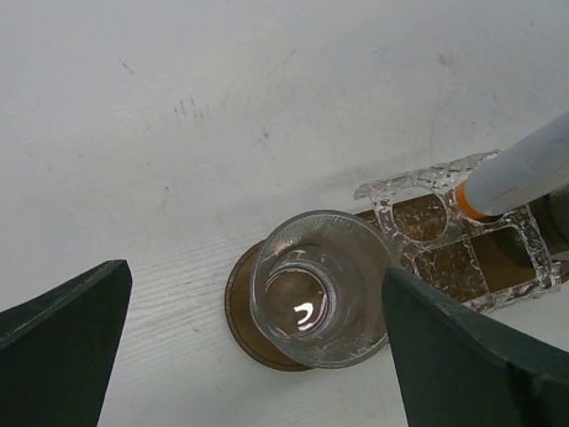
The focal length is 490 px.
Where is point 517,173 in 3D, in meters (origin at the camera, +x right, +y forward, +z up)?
(0.124, 0.260, 0.021)

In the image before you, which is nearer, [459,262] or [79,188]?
[459,262]

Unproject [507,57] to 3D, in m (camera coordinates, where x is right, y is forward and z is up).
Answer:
(0.218, 0.480, 0.153)

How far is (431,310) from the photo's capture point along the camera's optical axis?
10.5cm

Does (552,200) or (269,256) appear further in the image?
(552,200)

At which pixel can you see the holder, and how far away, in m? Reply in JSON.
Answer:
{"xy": [458, 246], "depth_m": 0.308}

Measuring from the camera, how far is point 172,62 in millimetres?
423

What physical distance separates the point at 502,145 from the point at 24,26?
439mm

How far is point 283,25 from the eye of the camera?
450mm

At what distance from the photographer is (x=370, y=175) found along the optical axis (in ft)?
1.39

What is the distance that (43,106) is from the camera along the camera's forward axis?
1.293ft

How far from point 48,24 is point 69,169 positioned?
0.14m

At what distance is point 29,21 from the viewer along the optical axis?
1.350 ft

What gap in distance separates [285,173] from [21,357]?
335mm

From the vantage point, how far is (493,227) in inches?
12.24

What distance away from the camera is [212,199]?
1.301ft

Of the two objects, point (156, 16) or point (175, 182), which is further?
point (156, 16)

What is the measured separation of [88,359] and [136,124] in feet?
1.04
